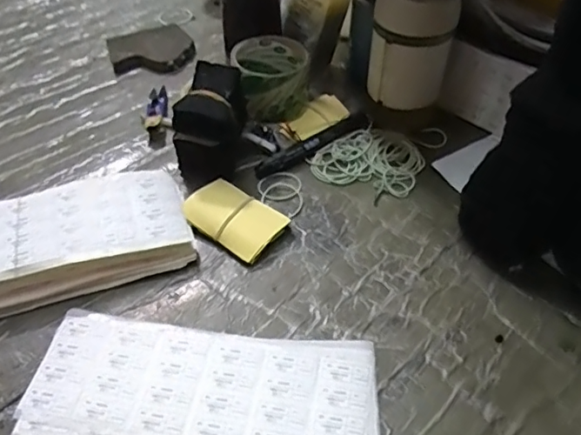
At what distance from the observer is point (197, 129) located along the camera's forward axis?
0.509 metres

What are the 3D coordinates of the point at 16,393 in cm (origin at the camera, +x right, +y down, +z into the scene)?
(-20.6, 13.2, 40.0)

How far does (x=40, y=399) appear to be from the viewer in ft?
1.297

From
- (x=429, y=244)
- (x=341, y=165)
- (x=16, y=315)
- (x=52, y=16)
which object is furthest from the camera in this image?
(x=52, y=16)

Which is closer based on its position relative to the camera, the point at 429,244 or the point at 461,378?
the point at 461,378

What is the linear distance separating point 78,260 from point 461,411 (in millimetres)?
326

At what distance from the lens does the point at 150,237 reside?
1.519 feet

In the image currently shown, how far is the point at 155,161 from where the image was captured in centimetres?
57.9

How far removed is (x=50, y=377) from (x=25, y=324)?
0.191ft

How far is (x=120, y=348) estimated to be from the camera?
428mm

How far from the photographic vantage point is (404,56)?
0.536 metres

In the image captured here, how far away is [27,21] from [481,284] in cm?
71.7

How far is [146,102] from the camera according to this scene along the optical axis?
64.2 cm

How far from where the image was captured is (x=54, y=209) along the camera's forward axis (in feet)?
1.556

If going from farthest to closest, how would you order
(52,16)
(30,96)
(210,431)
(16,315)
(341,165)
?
(52,16) > (30,96) > (341,165) > (16,315) > (210,431)

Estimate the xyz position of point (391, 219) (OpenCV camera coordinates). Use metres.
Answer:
(0.098, 0.002, 0.517)

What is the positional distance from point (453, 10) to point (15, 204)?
44.7 cm

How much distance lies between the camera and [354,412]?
389 mm

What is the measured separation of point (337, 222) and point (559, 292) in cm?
20.3

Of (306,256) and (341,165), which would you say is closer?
(306,256)

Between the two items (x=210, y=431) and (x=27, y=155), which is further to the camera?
(x=27, y=155)

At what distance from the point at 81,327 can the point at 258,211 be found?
0.183 meters

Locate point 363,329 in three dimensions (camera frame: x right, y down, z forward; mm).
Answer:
(60, 92, 437)
